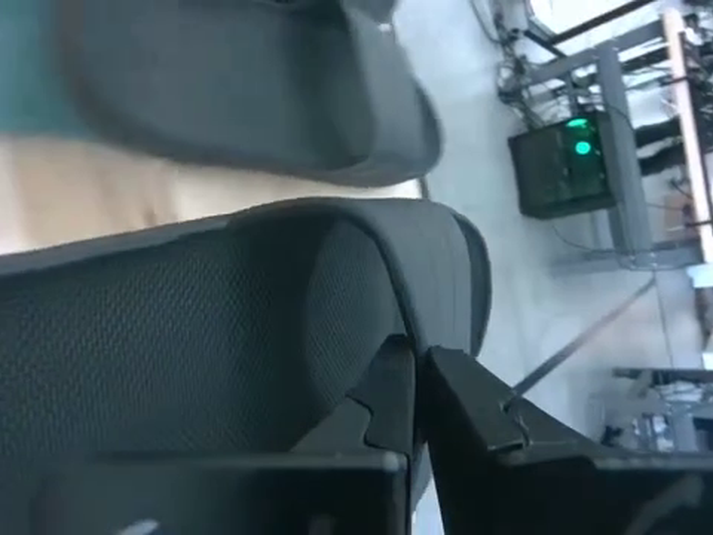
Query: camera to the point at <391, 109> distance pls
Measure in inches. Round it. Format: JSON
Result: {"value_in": 10}
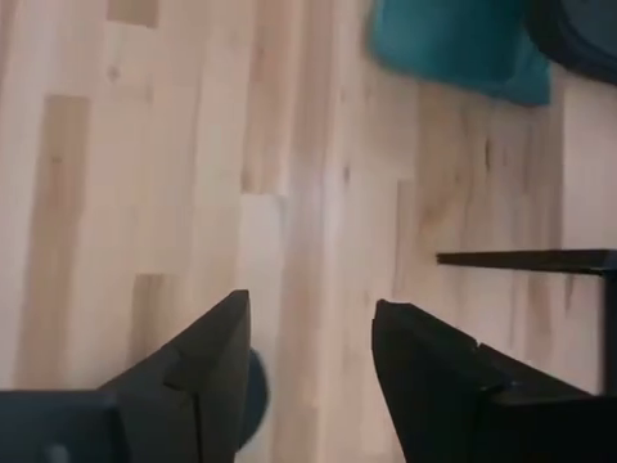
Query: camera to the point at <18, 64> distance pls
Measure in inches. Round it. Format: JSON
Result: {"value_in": 13}
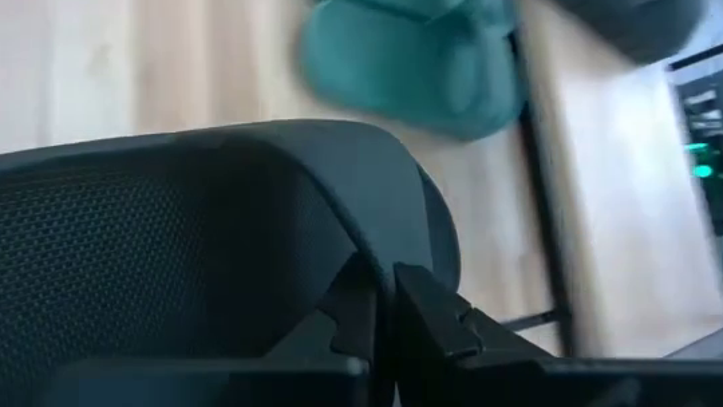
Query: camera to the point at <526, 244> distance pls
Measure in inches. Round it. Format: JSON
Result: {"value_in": 19}
